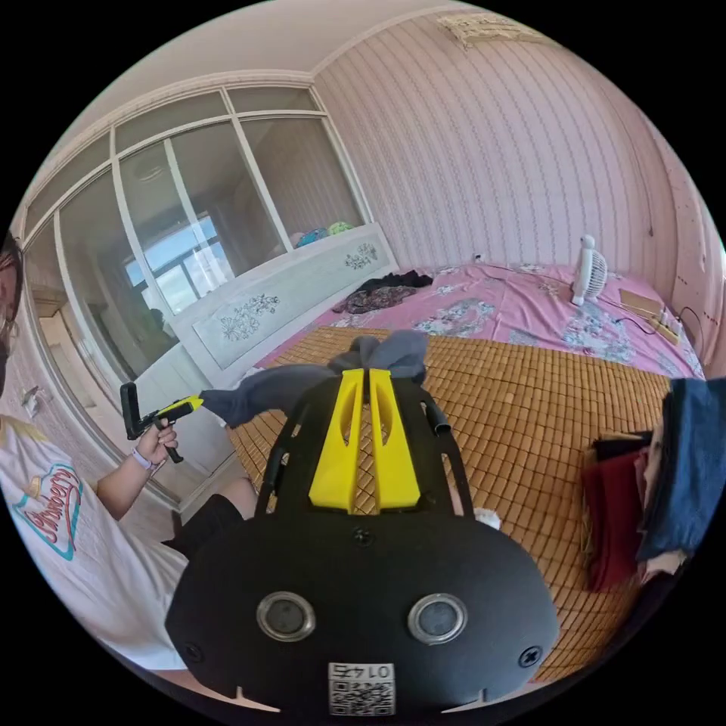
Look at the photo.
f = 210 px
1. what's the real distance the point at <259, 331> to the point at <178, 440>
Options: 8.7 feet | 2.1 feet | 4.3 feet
4.3 feet
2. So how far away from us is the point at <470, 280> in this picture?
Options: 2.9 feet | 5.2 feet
5.2 feet
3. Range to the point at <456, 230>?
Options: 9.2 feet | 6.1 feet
6.1 feet
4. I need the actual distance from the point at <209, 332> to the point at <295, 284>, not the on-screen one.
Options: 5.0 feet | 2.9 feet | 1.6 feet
2.9 feet
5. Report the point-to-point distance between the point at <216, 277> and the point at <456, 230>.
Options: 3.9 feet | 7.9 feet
7.9 feet
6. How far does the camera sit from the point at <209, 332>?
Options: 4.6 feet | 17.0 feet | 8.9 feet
4.6 feet
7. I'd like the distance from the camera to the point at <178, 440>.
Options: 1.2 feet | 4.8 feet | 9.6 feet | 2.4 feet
4.8 feet
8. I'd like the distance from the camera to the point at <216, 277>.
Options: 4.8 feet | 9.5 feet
4.8 feet
